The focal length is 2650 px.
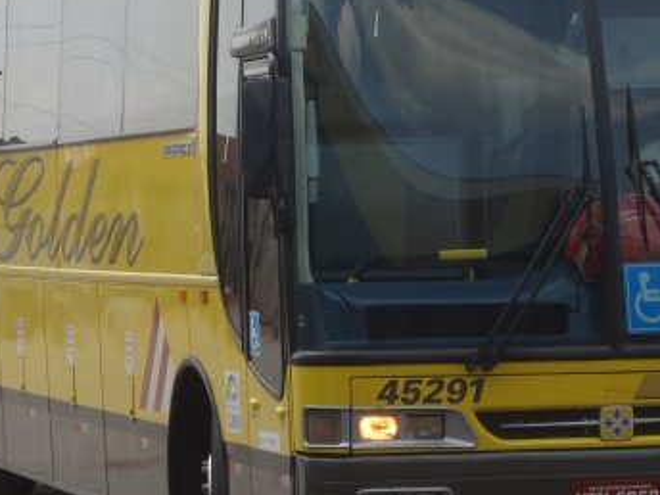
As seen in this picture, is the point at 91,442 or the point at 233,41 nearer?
the point at 233,41

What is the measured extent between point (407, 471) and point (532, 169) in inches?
49.9

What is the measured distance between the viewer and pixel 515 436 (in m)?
10.1

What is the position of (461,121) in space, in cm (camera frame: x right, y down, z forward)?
(51, -48, 1022)

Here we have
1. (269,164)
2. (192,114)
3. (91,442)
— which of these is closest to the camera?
(269,164)

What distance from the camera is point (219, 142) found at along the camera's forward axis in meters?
11.3

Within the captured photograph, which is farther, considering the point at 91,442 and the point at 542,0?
the point at 91,442

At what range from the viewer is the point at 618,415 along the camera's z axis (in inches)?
398

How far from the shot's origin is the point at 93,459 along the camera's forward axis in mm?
13868

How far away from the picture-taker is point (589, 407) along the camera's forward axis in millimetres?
10094

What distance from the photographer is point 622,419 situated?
33.2 ft

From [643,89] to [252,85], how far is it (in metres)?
1.53

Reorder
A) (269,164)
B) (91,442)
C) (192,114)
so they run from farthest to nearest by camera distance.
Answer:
(91,442) → (192,114) → (269,164)

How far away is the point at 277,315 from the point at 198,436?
2.01m

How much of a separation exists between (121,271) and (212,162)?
1.89 metres

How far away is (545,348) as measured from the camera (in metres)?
10.1

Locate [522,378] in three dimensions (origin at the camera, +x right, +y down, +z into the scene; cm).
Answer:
(73, 50, 1004)

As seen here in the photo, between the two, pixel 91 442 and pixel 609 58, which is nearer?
pixel 609 58

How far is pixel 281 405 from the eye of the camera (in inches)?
403

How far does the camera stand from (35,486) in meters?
18.3

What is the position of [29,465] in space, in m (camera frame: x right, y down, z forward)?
(-1.74, 1.26, 15.39)

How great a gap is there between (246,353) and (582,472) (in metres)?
1.57

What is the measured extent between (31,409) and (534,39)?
19.1 feet
